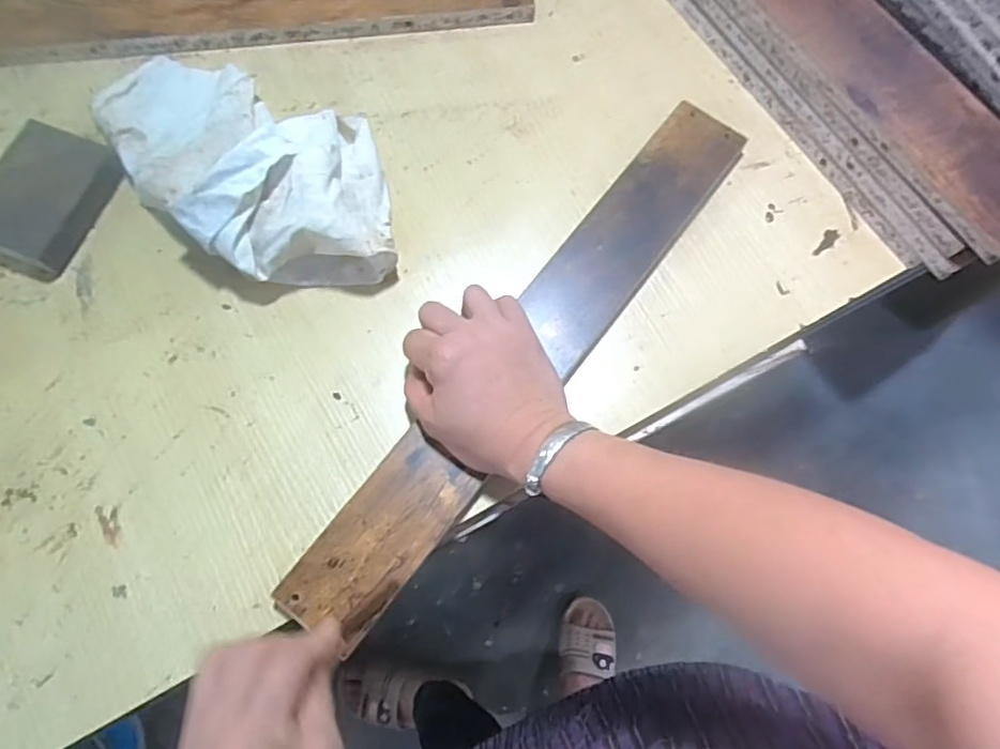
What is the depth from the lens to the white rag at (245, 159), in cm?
44.1
